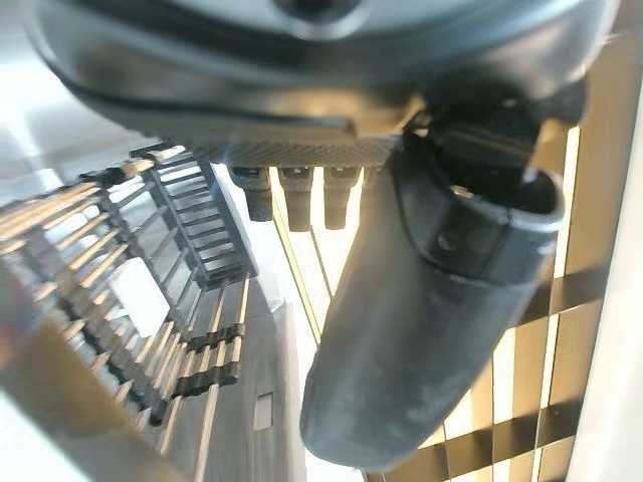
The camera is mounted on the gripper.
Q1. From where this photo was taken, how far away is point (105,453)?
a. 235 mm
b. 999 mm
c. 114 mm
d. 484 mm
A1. c.

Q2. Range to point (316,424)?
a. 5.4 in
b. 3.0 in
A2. b.

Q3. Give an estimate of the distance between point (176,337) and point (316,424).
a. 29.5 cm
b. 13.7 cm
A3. a.

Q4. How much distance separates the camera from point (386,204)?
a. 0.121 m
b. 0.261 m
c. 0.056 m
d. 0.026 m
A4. c.

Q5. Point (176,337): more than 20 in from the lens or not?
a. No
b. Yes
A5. a.

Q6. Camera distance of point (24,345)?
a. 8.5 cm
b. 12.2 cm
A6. a.

